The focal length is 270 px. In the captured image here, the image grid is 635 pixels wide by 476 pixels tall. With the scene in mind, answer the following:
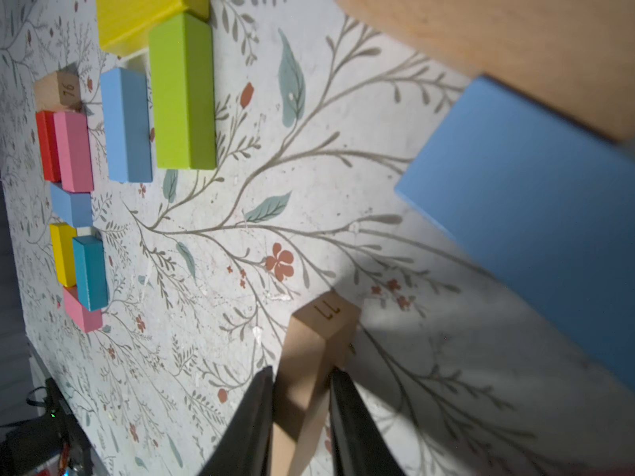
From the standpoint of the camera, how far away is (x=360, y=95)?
0.086 meters

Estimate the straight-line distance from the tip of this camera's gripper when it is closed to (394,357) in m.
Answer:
0.032

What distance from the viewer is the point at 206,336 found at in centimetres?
15.6

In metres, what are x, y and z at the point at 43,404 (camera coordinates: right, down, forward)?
(-0.488, 0.276, 0.455)

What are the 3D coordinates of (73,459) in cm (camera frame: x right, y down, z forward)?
(-37.0, 31.3, 39.2)

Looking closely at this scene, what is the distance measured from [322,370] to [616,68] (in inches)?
3.55

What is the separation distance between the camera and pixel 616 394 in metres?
0.065

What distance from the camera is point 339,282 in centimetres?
10.0

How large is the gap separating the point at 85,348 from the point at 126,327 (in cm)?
14.6

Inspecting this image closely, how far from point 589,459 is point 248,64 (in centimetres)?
15.7

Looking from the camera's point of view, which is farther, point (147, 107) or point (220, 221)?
point (147, 107)

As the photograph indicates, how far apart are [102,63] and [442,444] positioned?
0.282 metres

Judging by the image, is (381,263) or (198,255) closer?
(381,263)

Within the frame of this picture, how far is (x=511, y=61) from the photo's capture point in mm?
56

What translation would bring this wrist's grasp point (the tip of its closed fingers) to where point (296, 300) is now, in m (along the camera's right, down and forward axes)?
(-0.005, -0.025, 0.018)

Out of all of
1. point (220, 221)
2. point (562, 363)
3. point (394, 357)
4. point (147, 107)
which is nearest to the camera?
point (562, 363)

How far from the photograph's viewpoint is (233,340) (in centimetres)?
14.2

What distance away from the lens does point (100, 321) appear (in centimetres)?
25.9

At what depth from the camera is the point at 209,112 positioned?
0.122 meters

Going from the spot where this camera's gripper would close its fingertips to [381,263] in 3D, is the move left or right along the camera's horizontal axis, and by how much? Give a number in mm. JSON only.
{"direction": "right", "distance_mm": 25}

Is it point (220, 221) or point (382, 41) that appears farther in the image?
point (220, 221)

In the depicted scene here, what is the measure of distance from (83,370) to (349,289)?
406 millimetres

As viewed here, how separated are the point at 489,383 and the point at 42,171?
1.550ft

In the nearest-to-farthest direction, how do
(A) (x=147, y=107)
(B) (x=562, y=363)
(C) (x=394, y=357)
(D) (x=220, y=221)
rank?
(B) (x=562, y=363), (C) (x=394, y=357), (D) (x=220, y=221), (A) (x=147, y=107)

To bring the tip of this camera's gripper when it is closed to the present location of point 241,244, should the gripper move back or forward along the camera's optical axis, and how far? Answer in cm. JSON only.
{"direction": "forward", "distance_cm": 3.2}

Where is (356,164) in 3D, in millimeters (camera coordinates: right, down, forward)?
(13, -23, 90)

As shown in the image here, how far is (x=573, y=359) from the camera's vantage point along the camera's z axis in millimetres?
68
